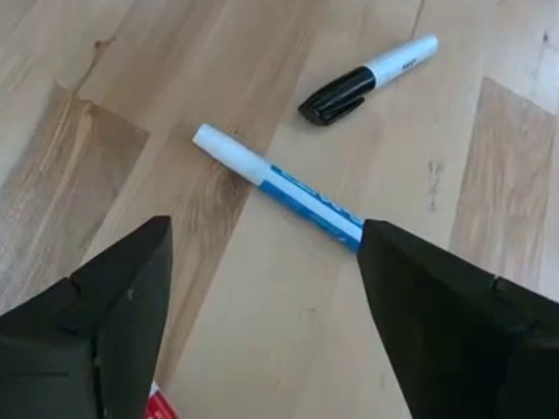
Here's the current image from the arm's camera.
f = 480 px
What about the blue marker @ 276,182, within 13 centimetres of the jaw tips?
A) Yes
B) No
A)
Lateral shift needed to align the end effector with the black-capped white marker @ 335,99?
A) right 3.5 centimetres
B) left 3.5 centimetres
A)
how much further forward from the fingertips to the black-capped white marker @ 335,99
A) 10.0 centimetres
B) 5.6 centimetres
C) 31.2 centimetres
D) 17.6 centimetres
A)
